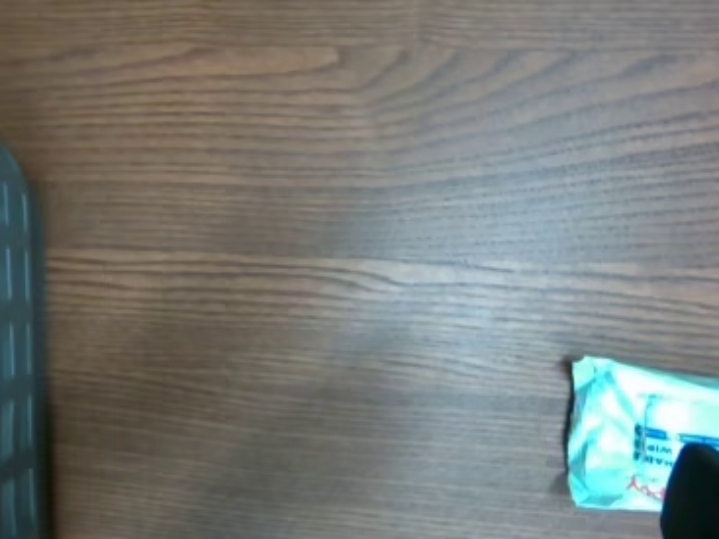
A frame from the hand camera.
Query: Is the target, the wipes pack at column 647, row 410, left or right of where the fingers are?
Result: right
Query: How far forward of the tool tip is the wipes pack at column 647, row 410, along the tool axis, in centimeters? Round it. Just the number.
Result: 18
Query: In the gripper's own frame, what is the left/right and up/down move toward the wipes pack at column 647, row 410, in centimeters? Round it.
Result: right 18; down 13
